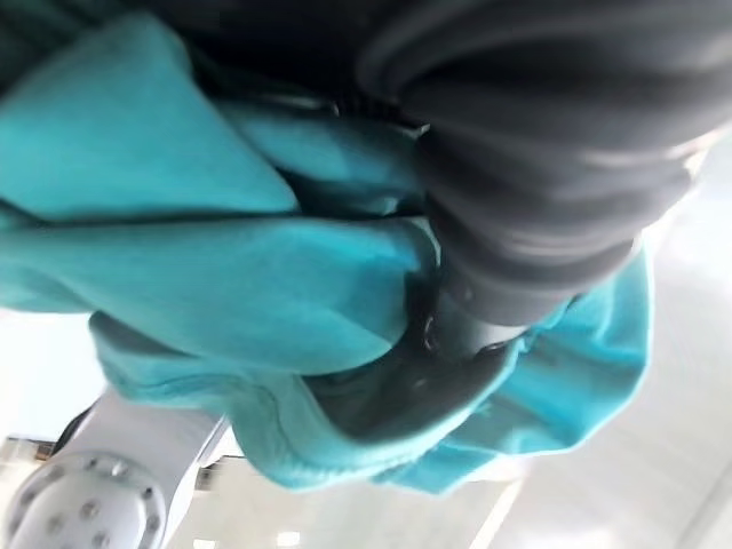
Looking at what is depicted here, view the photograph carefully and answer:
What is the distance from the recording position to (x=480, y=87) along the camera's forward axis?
0.049 m

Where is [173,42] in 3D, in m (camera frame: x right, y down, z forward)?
(-0.040, -0.050, 0.070)

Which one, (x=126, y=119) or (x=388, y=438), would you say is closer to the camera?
(x=126, y=119)

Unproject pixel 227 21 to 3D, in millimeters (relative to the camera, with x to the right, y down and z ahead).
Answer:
(-31, -57, 74)

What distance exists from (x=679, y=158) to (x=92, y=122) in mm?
102

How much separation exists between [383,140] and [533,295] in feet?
0.163

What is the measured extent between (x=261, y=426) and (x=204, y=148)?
0.083 metres

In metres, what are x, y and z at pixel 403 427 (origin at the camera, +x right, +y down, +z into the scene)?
(0.009, 0.039, 0.105)

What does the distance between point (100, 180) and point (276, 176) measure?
0.037 meters

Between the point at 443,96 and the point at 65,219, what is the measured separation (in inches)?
3.38

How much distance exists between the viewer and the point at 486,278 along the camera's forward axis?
8.0 cm

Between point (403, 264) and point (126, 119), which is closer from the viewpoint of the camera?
point (126, 119)

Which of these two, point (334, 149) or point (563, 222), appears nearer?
point (563, 222)

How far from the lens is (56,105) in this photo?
2.52 inches

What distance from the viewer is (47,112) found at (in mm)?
64

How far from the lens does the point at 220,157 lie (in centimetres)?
8.4

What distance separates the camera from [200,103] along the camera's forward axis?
7.8 centimetres

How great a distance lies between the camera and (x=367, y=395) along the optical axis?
111mm

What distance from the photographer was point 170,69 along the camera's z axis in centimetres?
7.1

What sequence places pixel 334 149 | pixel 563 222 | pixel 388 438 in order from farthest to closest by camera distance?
pixel 388 438 > pixel 334 149 > pixel 563 222

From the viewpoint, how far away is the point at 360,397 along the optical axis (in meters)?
0.111

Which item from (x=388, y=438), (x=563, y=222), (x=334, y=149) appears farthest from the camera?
(x=388, y=438)
